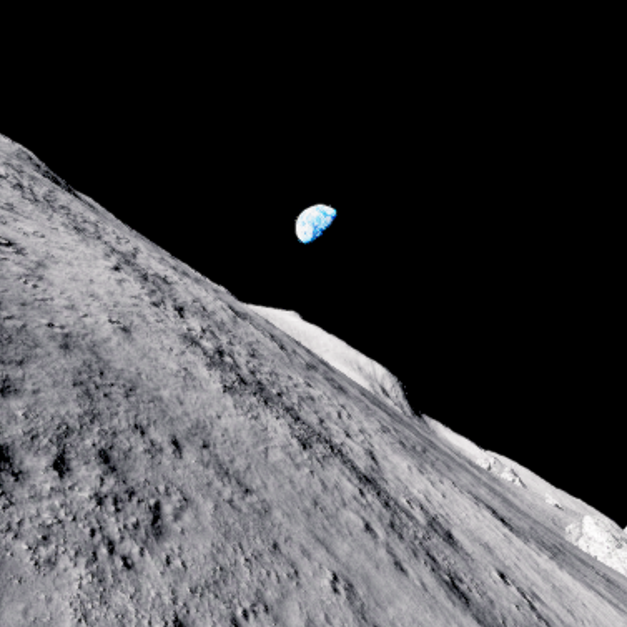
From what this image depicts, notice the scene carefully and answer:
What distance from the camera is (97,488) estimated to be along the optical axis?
9.00 meters

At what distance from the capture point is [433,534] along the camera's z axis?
65.1 feet

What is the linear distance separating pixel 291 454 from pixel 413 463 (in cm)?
1783

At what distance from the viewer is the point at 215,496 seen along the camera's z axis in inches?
454

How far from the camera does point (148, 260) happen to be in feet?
161

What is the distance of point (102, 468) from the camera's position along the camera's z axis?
9.68m

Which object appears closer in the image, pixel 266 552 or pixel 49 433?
pixel 49 433

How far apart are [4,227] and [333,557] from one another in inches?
782

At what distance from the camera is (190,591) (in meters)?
8.00

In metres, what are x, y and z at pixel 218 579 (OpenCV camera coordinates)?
(-1.65, 4.66, 8.74)

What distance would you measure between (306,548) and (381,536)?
4811 millimetres

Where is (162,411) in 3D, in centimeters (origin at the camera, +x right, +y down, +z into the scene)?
(-416, 276, 1423)

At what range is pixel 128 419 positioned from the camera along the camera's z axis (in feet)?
40.6

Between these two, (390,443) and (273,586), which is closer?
(273,586)

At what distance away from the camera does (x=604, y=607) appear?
26.0 m

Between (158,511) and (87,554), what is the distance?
88.3 inches

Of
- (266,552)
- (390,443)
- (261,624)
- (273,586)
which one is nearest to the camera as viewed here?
(261,624)

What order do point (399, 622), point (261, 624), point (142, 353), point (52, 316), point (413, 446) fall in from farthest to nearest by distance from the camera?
point (413, 446) > point (142, 353) > point (52, 316) > point (399, 622) > point (261, 624)

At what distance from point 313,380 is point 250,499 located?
3030 centimetres

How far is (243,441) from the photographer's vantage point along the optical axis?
16.2 meters

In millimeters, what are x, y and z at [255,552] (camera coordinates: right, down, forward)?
(-1194, 4932, 10341)

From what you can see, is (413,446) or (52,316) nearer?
(52,316)

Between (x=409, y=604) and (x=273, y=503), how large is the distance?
4.22 metres
